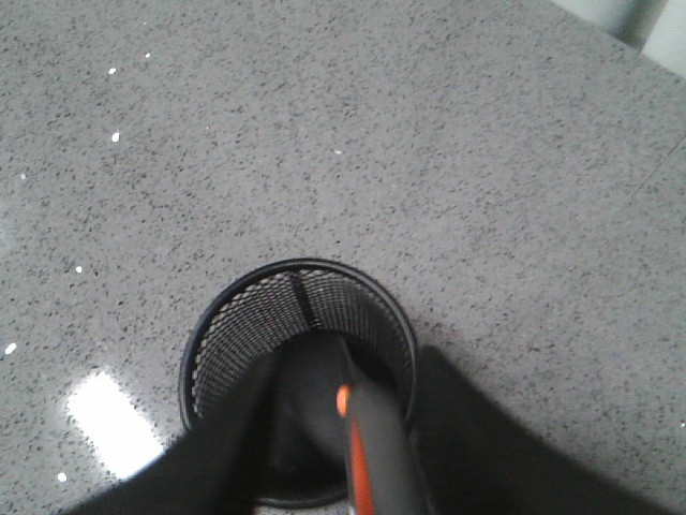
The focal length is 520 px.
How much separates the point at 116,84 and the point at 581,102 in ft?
1.05

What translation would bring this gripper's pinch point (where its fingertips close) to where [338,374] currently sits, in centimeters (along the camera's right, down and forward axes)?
(-0.5, 3.5, 15.5)

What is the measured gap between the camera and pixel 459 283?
304 mm

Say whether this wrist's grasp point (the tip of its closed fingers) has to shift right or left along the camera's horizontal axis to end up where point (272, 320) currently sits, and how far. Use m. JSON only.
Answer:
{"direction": "left", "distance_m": 0.035}

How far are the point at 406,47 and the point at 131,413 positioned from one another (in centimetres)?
29.6

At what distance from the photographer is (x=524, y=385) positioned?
0.28 metres

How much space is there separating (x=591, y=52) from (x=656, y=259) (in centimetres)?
15.7

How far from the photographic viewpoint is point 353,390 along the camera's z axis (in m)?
0.18

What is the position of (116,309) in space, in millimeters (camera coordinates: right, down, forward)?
(-133, 36, 304)

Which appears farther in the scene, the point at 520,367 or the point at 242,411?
the point at 520,367

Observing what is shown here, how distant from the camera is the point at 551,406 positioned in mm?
275

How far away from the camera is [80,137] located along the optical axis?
0.35 m

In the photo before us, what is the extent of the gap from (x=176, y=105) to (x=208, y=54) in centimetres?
4.9

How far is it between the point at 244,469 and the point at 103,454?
0.23 m

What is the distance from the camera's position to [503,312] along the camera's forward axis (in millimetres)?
296

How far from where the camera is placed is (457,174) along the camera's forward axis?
33.4 centimetres

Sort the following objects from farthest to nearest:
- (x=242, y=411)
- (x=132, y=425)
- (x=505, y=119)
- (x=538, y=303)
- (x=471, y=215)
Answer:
(x=505, y=119) > (x=471, y=215) > (x=538, y=303) > (x=132, y=425) > (x=242, y=411)

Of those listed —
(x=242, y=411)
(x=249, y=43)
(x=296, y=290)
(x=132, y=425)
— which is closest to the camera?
(x=242, y=411)

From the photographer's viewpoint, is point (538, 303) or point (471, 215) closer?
point (538, 303)

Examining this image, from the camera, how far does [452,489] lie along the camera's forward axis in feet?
0.29

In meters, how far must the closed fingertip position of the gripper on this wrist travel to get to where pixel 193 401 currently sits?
0.10

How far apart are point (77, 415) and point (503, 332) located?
23.3 cm

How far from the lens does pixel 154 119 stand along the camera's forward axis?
359 millimetres

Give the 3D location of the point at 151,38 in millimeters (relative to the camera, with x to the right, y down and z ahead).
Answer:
(-144, -153, 390)

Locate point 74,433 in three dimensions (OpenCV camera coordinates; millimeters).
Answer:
(-142, 98, 276)

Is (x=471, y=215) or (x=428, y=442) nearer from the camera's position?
(x=428, y=442)

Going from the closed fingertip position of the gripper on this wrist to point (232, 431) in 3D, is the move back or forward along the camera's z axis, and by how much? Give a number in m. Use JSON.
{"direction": "back", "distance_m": 0.037}
